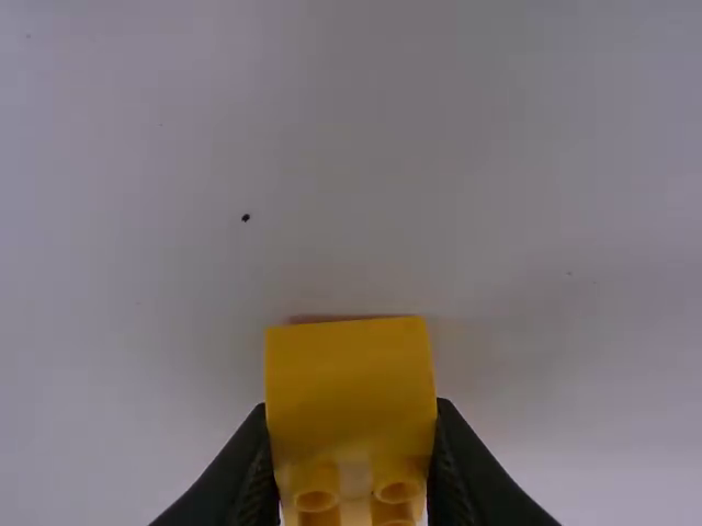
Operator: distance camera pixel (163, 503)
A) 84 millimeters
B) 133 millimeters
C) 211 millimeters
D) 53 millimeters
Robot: B
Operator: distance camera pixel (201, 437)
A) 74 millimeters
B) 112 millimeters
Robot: B
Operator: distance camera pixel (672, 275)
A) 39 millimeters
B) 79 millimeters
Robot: B
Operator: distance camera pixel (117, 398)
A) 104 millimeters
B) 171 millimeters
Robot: A
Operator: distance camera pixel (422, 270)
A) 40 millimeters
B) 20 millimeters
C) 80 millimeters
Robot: C
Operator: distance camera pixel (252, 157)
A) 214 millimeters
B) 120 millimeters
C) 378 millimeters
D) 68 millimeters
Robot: D
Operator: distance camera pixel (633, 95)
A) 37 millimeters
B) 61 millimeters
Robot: B
